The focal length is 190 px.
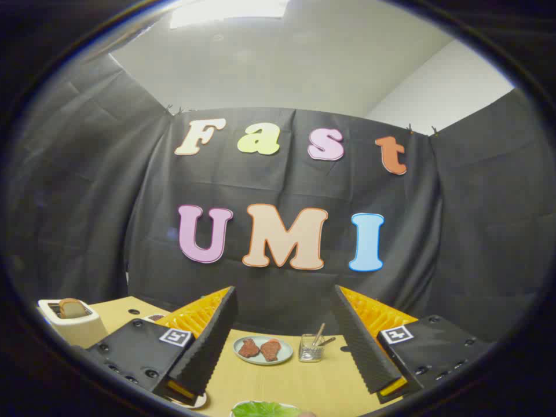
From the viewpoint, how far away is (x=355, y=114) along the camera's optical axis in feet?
6.02

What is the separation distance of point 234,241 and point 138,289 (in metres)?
0.67

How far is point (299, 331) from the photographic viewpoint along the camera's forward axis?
0.69m

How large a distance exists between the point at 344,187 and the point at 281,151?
0.37 meters

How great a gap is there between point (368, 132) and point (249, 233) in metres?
0.90

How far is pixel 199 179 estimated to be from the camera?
900 millimetres

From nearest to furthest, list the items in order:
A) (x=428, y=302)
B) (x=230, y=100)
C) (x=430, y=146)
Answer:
1. (x=428, y=302)
2. (x=430, y=146)
3. (x=230, y=100)

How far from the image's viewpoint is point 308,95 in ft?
5.36

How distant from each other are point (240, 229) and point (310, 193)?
1.171 feet

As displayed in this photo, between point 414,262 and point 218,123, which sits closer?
point 414,262

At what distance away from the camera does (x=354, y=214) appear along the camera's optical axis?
799 mm

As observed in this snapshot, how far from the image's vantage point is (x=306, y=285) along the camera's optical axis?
740 millimetres

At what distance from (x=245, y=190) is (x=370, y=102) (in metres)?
1.88

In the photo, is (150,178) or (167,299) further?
(150,178)

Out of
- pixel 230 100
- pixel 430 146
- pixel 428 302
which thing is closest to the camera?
pixel 428 302

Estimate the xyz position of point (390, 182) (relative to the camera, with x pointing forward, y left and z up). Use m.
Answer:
(0.831, -0.564, 0.159)

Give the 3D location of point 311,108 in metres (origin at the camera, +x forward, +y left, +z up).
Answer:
(1.822, -0.351, 1.283)

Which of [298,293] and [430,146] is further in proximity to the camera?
[430,146]

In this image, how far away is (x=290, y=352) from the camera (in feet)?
1.49

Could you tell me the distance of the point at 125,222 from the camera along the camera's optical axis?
2.648 feet

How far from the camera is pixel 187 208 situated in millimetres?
857

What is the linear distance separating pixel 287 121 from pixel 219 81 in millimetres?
1230

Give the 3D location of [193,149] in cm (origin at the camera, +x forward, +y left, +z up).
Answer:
(96.0, 48.5, 38.6)
